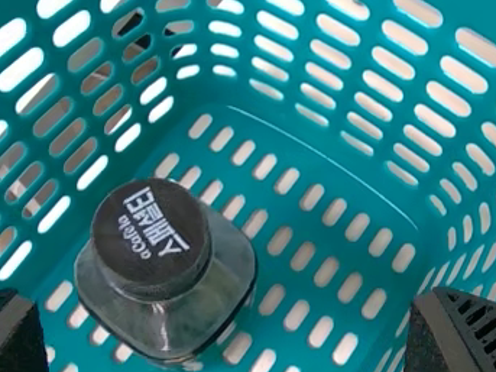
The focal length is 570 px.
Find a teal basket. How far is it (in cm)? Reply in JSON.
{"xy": [405, 103], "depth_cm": 30.6}
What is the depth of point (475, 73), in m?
0.264
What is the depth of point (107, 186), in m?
0.356
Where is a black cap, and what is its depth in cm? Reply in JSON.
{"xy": [152, 242], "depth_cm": 18.6}
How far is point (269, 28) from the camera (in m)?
0.320
